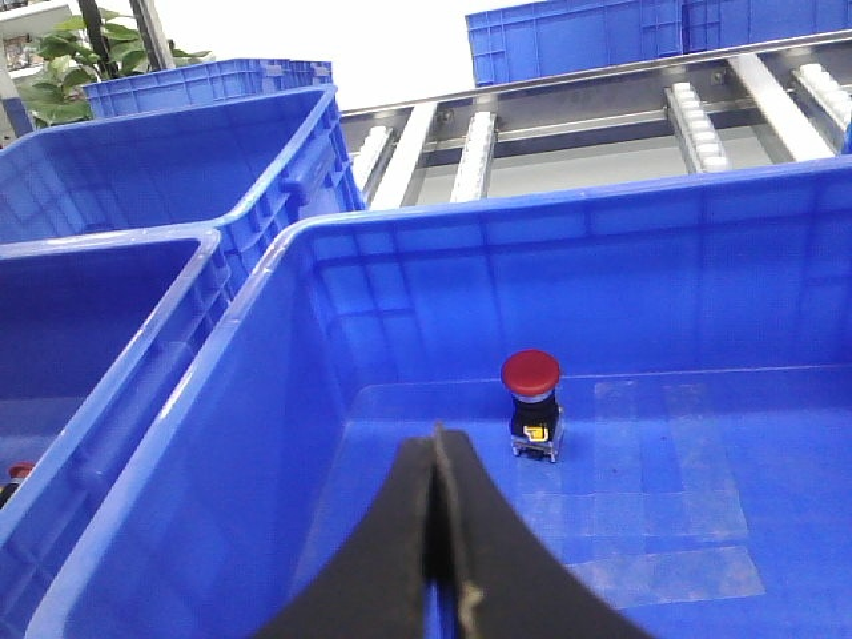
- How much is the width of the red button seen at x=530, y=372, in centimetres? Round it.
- 4 centimetres
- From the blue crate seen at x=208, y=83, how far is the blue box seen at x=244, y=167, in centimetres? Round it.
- 81 centimetres
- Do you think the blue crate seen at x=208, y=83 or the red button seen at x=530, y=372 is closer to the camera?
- the red button
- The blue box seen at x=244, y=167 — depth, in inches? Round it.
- 32 inches
